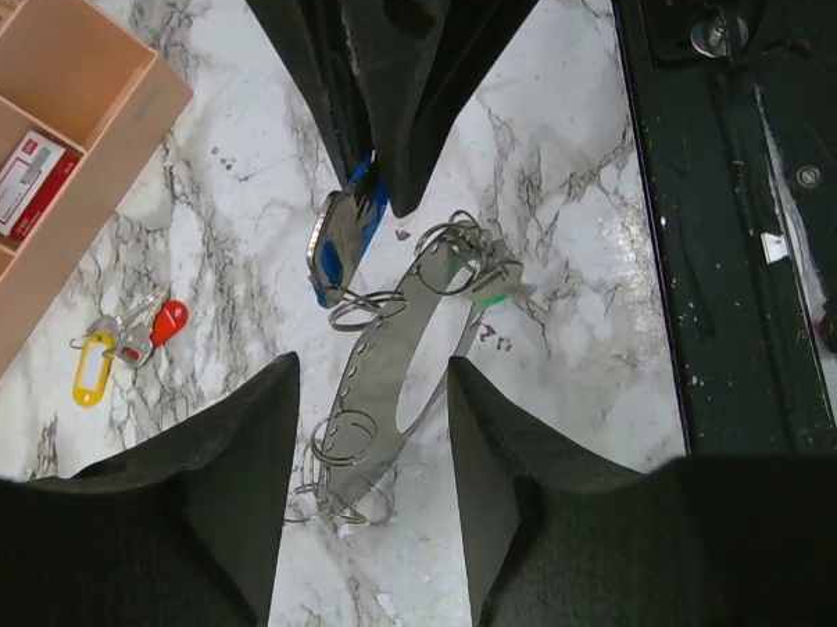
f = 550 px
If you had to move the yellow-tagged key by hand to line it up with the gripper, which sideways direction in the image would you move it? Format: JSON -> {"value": "right"}
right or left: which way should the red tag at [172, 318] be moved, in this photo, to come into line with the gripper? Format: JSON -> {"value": "right"}
